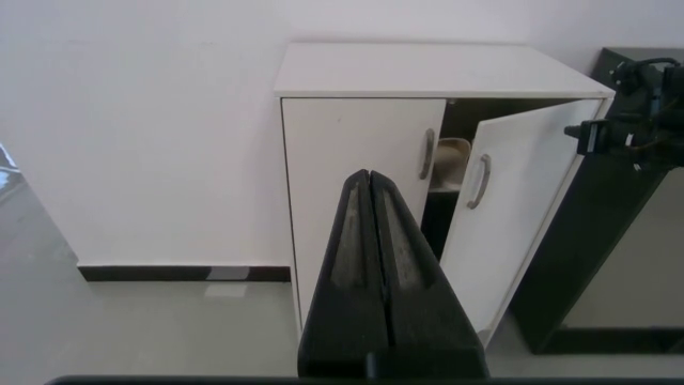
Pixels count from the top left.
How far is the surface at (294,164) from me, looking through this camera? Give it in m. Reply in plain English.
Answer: About 0.608 m.
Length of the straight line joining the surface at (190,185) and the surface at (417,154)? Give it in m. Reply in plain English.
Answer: Around 0.625 m.
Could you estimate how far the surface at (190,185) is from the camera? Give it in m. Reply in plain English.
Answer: Roughly 0.926 m from the viewpoint.
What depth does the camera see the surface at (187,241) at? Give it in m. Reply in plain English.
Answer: That's 1.058 m.
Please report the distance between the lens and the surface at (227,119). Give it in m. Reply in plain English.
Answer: Estimated at 0.813 m.
